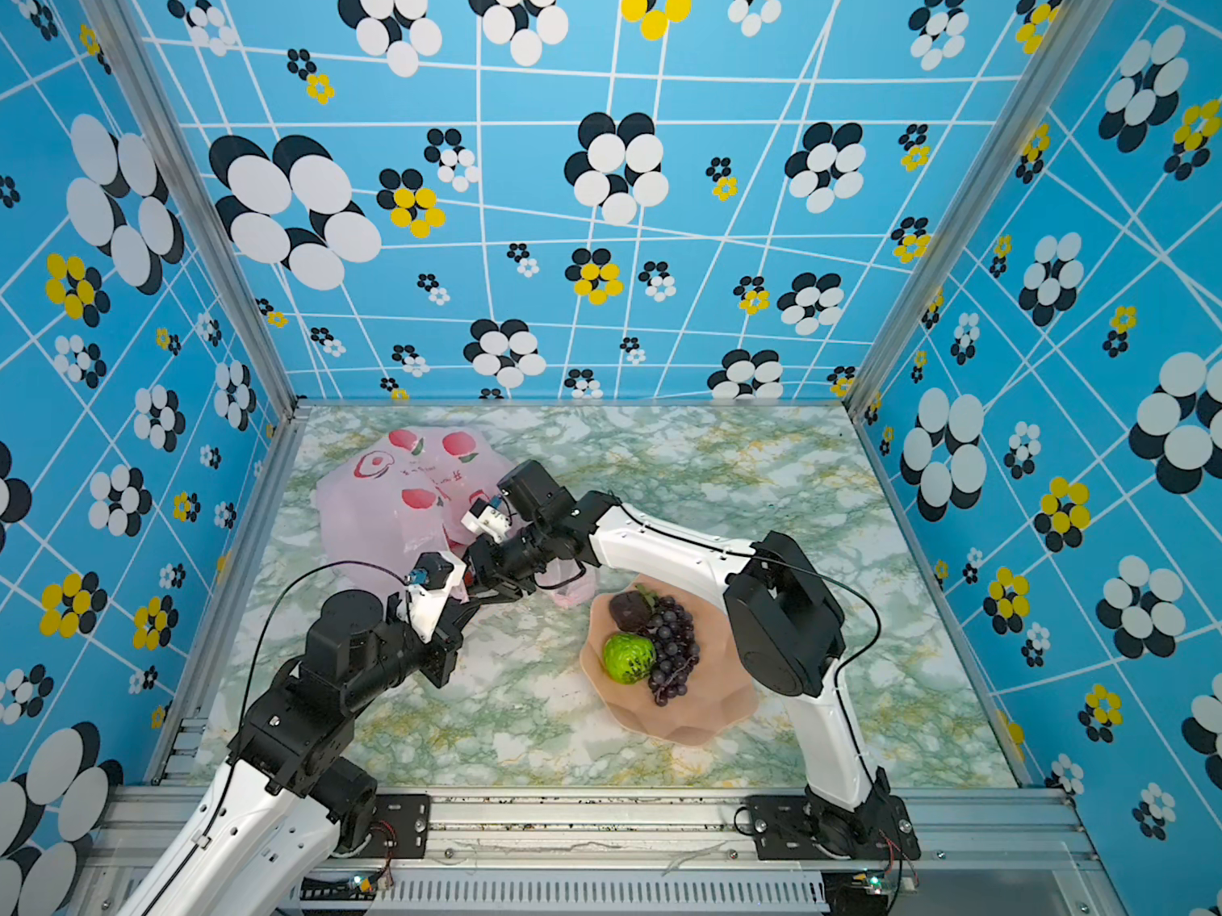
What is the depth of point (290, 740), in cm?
51.6
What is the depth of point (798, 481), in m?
1.103
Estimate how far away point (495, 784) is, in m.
0.788
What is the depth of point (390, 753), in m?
0.813
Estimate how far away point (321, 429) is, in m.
1.189
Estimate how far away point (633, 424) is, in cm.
120.0
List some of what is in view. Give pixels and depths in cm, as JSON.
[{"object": "purple grape bunch", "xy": [674, 668], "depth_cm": 83.0}, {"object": "aluminium front rail", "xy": [527, 851], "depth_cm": 73.9}]
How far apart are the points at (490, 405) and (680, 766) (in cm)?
74.7
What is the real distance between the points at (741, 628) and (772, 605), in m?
0.036
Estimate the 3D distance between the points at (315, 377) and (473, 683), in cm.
71.1
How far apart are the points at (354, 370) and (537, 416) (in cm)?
38.7
